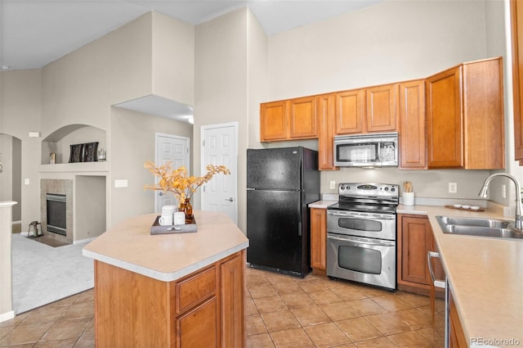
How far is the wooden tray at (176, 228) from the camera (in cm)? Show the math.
Edge pixels: (150, 227), (197, 224)
True size ≈ 30.9 cm
Apparent size = √((197 - 150)² + (227 - 224)²) = 47 px
Focal length ≈ 260 px
Depth = focal length · true size / apparent size = 260 · 30.9 / 47 = 170.9 cm
